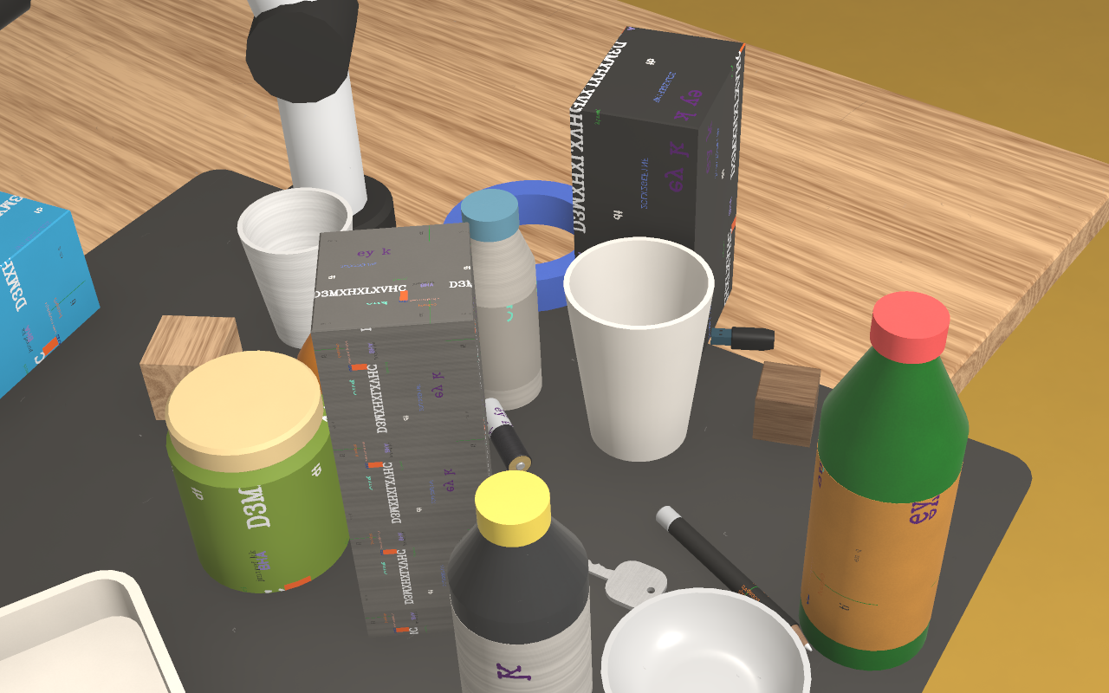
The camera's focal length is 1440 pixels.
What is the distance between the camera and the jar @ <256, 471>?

67 centimetres

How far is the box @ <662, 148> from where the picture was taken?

73 centimetres

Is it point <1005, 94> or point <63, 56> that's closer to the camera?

Point <63, 56>

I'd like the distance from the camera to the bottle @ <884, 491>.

60 centimetres

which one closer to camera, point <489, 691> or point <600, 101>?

Point <489, 691>

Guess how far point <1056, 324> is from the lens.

183 centimetres

